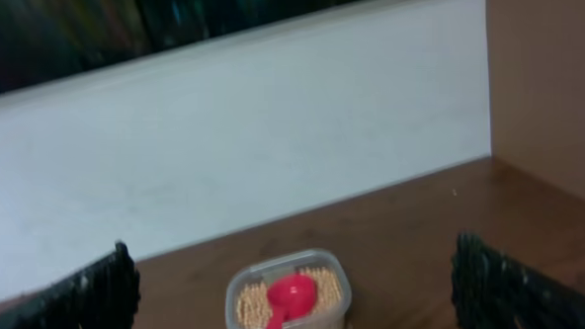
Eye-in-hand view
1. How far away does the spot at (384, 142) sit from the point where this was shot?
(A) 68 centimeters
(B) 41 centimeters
A
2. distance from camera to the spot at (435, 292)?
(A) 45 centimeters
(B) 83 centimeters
A
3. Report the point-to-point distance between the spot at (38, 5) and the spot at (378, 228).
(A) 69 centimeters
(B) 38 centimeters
A
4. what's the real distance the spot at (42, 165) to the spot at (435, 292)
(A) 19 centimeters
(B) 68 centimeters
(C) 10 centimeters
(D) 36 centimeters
B
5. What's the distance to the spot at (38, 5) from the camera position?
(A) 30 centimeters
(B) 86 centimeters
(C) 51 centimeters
C
